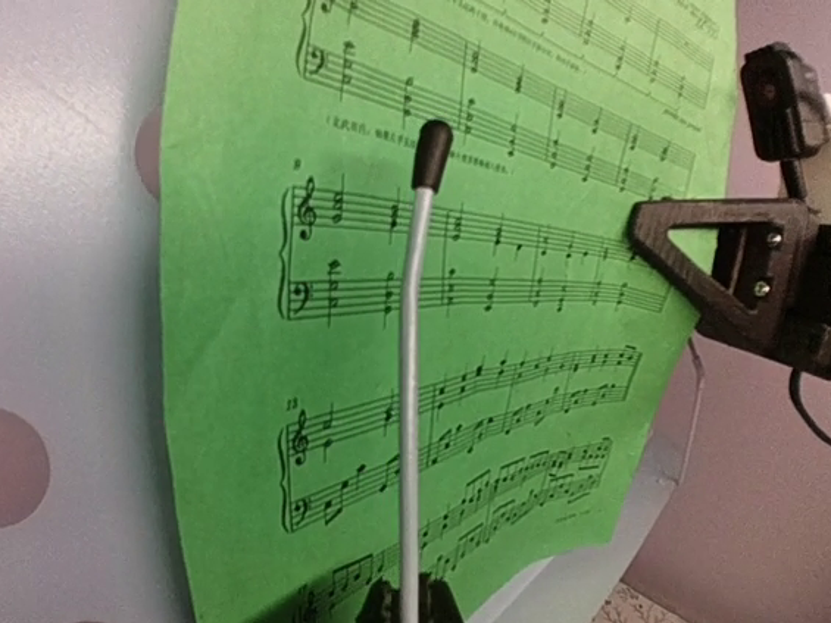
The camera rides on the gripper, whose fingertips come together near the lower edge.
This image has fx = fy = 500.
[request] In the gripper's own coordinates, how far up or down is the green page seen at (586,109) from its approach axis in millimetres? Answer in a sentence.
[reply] The gripper-frame vertical offset from the gripper line to the green page comes out to 94 mm up.
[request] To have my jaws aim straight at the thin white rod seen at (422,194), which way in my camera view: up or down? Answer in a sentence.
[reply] In this camera frame, the fingers aim at the thin white rod seen at (422,194) once they move up.
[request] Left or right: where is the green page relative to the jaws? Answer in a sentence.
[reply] To center on the green page, the arm must translate right.
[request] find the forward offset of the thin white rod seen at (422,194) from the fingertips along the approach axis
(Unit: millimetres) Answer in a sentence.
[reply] Counting only the direction the gripper points, the thin white rod seen at (422,194) is ahead of the jaw tips by 29 mm.
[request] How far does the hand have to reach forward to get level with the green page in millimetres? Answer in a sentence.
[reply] The approach-axis offset between the TCP and the green page is 92 mm.
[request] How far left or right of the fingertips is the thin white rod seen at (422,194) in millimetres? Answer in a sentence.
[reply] The lateral shift required before the jaws line up with the thin white rod seen at (422,194) is 2 mm to the right.
